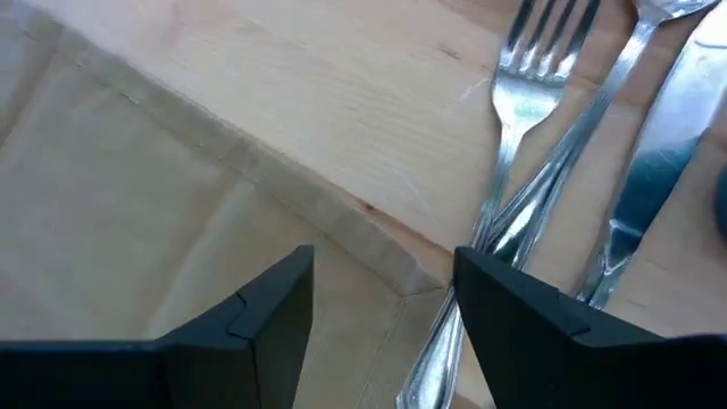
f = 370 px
Question: What is the depth value of the surface at (335, 216)?
Answer: 159 mm

Question: 100 mm — is the surface at (114, 328) closer than that to the camera? Yes or no?
Answer: no

Question: Roughly how far is the surface at (257, 186) from the surface at (478, 189) in the actual scene?
Answer: 96 mm

Question: Estimate how far from the lens the surface at (264, 56) is.
Answer: 171 mm

Question: which is deeper the surface at (257, 332) or the surface at (629, 71)
Answer: the surface at (629, 71)

